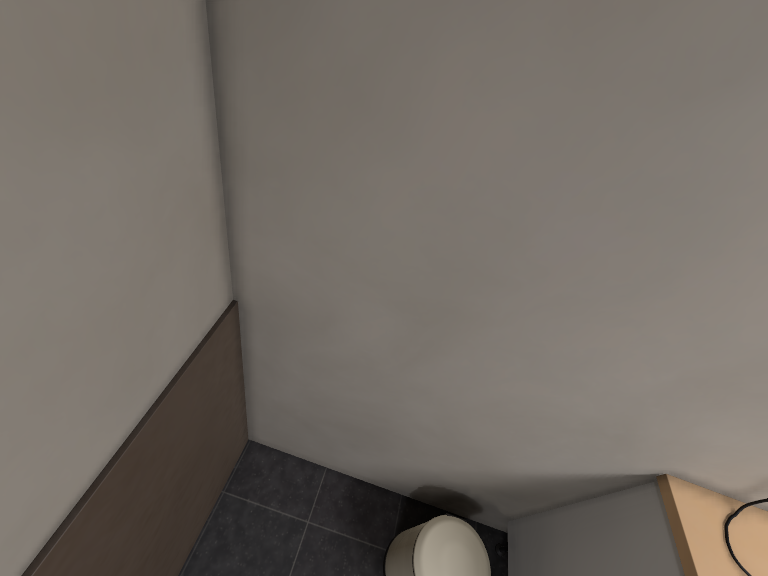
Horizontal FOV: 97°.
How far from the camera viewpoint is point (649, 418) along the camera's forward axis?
0.681m

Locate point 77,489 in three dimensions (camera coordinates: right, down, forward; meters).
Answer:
(-0.414, 0.272, 0.462)

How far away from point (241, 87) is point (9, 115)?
0.240 meters

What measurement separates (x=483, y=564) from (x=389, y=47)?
1.326 m

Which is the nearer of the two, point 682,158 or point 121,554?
point 682,158

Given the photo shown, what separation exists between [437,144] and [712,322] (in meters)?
0.471

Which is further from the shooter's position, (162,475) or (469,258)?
(162,475)

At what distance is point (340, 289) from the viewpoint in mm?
637

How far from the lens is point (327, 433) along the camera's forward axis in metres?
1.166

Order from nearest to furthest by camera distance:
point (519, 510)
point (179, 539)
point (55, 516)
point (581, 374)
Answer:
point (55, 516)
point (581, 374)
point (179, 539)
point (519, 510)

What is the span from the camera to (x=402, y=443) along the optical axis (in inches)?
42.08

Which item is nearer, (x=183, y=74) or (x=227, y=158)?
(x=183, y=74)

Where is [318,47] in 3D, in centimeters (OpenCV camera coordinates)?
(-7.1, -26.1, 37.1)

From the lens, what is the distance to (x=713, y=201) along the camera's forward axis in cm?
38.2

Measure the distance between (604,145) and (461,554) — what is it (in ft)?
3.832

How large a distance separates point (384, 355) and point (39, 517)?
553 mm

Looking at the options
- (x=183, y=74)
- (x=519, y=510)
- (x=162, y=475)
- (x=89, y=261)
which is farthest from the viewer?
(x=519, y=510)

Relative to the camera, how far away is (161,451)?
0.646 metres

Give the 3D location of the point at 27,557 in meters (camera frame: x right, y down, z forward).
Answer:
(-0.434, 0.328, 0.416)

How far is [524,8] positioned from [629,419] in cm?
75.1

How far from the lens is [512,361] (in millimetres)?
661

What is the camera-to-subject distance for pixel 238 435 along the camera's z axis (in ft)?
4.014

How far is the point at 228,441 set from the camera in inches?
43.89
